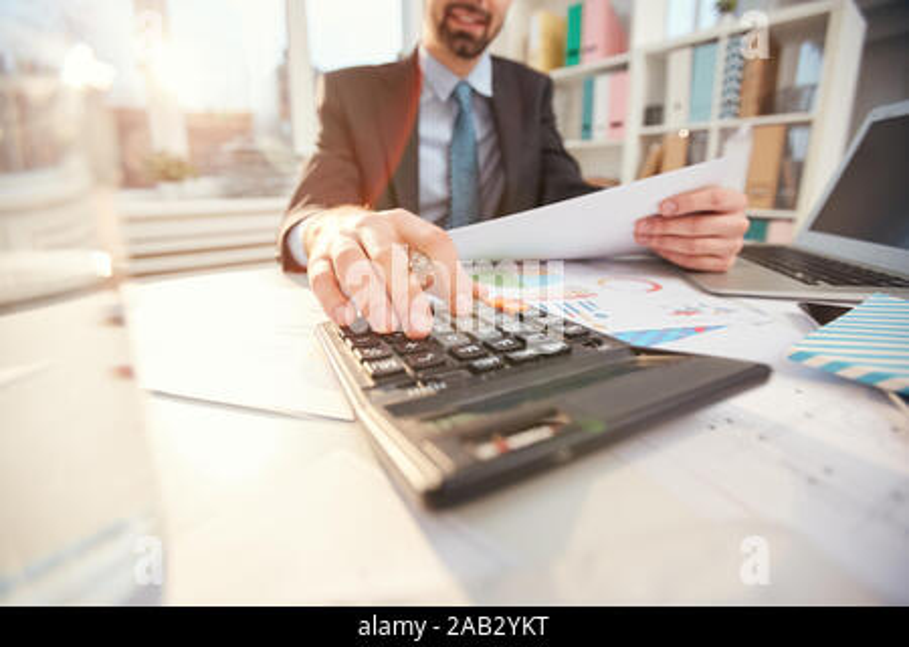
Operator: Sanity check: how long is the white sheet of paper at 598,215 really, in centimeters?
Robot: about 28.6 cm
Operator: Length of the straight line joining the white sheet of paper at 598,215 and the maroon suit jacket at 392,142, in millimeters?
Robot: about 501 mm
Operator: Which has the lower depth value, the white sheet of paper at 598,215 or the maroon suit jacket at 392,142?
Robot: the white sheet of paper
